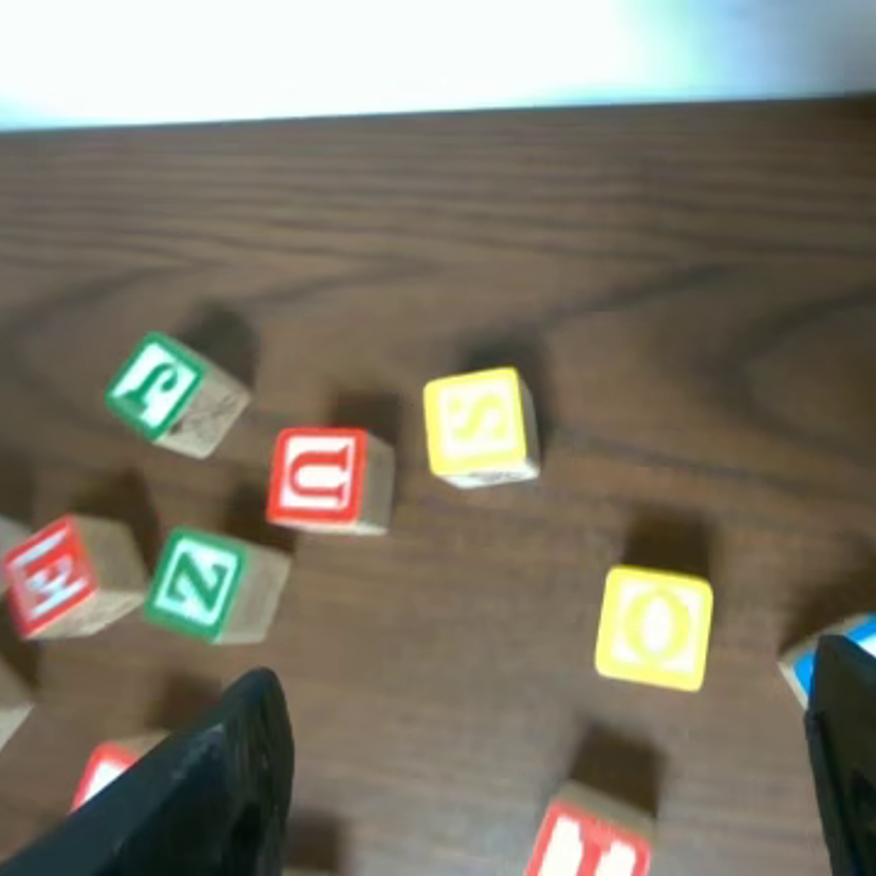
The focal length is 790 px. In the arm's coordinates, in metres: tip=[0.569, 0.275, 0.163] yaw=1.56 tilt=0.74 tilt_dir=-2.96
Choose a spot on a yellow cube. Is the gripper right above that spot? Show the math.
Yellow cube: at (655, 629)
Where the gripper would land: (615, 692)
Error right in the picture ~ 0.014 m
Error up in the picture ~ 0.018 m
Picture right, in the arm's axes = (cos(yaw), sin(yaw)) = (cos(1.56), sin(1.56)) = (0.011, 1.000)
Picture up, in the arm's axes = (-sin(yaw), cos(yaw)) = (-1.000, 0.011)
Move = error right * picture right + error up * picture up = 0.014 * (0.011, 1.000) + 0.018 * (-1.000, 0.011) = (-0.018, 0.014) m
New position = tip + move = (0.569, 0.275) + (-0.018, 0.014) = (0.551, 0.289) m
Distance to move = sqrt((-0.018)**2 + 0.014**2) = 0.023 m
Lined up (within 0.02 m)? 0.023 >= 0.02, so no
